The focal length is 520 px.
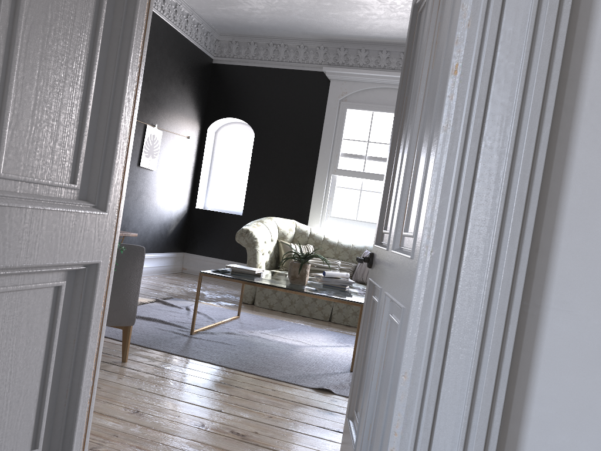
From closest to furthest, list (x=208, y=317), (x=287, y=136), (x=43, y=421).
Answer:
1. (x=43, y=421)
2. (x=208, y=317)
3. (x=287, y=136)

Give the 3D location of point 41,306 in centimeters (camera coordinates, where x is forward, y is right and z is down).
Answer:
(157, -78, 21)

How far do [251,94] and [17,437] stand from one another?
734 cm

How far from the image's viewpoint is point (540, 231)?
83 centimetres

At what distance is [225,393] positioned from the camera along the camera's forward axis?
3.23m

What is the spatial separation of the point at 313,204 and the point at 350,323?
2.36m

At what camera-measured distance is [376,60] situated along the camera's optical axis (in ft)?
25.5

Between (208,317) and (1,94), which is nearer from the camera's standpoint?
(1,94)

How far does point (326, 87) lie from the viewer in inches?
315

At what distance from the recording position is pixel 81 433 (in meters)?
1.79

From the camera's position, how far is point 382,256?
226 centimetres

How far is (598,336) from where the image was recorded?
80 centimetres

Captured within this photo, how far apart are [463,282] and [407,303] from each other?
0.81 metres

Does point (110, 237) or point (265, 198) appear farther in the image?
point (265, 198)

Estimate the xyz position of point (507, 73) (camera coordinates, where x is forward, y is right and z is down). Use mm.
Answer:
(816, 325, -255)

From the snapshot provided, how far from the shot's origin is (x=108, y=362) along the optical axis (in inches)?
137

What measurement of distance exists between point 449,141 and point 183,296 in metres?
5.83

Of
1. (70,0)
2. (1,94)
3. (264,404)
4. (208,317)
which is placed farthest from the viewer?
(208,317)

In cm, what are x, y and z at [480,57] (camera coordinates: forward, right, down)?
(83, 29, -29)

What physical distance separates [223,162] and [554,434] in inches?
327

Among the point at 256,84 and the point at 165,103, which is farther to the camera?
the point at 256,84

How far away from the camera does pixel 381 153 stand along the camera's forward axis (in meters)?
7.68

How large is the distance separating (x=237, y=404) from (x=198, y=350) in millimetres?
1070
